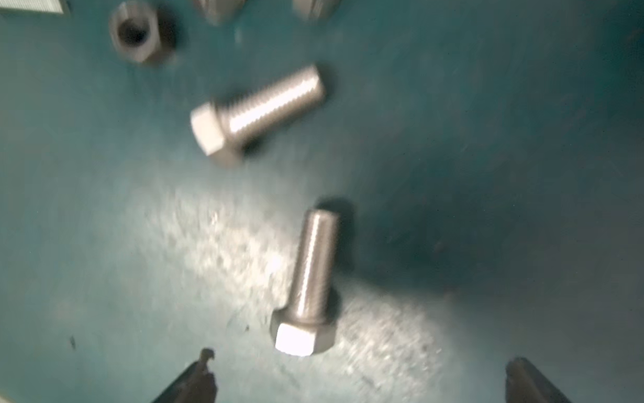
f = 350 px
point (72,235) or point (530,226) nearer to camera point (530,226)
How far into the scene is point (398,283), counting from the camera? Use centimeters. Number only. 15.0
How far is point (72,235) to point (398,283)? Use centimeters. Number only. 15.2
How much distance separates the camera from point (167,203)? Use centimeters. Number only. 16.7
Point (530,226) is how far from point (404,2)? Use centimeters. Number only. 10.0
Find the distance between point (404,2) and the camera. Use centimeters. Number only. 13.8
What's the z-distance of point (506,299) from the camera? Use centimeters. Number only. 14.2
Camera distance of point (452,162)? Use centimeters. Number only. 14.1
